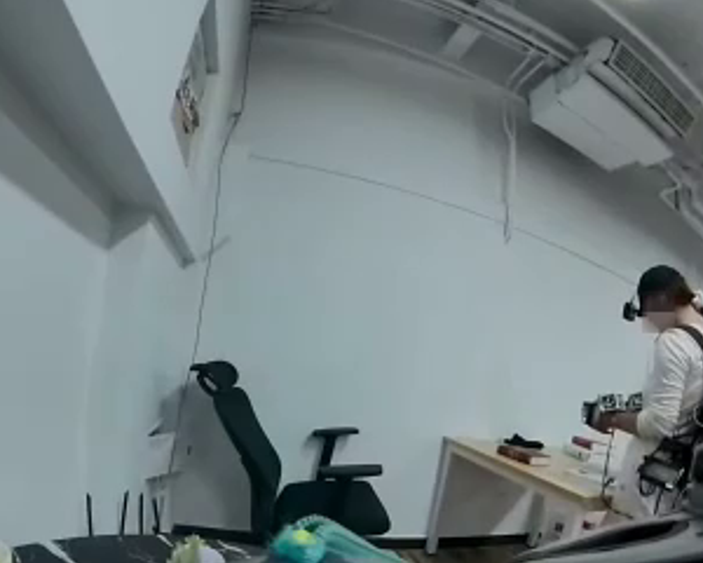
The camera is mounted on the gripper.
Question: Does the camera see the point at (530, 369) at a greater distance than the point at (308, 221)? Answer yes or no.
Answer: Yes.

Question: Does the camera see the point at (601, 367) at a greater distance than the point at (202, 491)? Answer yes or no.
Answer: Yes.

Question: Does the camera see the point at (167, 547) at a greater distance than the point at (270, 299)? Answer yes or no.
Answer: No.

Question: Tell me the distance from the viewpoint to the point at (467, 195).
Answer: 2.26 m.

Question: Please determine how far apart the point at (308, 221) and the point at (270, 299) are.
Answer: 0.46 m.

